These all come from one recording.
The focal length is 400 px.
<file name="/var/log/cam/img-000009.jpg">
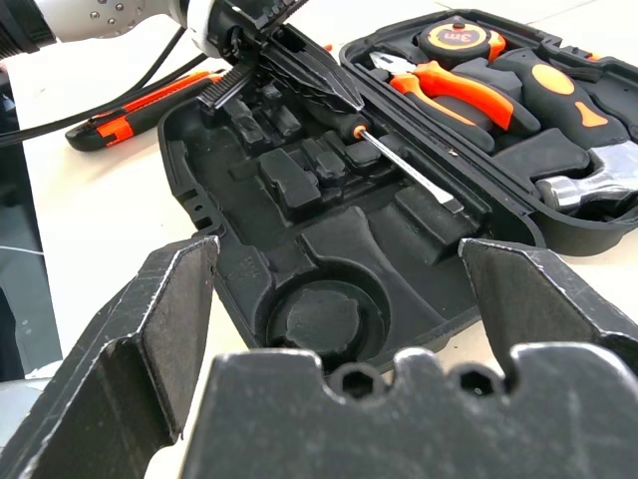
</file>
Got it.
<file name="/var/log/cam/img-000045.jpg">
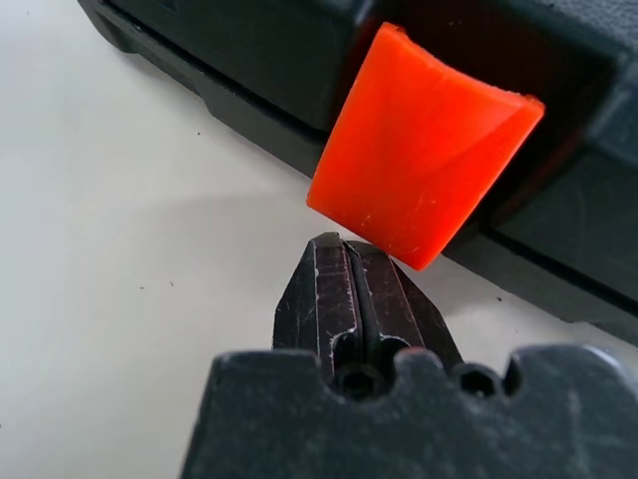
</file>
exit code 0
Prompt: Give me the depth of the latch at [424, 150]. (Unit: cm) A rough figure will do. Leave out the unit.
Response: 6

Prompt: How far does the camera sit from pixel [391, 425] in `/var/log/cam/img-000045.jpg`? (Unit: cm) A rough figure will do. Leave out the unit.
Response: 4

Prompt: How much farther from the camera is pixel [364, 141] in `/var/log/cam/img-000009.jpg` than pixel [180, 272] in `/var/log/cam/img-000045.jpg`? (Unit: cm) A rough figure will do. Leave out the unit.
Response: 14

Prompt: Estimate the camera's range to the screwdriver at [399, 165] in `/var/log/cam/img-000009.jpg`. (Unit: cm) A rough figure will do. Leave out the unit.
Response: 23

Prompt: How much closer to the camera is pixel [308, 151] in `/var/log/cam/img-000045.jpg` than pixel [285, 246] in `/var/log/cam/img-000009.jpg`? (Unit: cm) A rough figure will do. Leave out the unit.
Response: 12

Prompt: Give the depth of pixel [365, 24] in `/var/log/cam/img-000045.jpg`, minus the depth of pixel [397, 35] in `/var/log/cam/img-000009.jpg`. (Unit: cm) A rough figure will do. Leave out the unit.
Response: -27

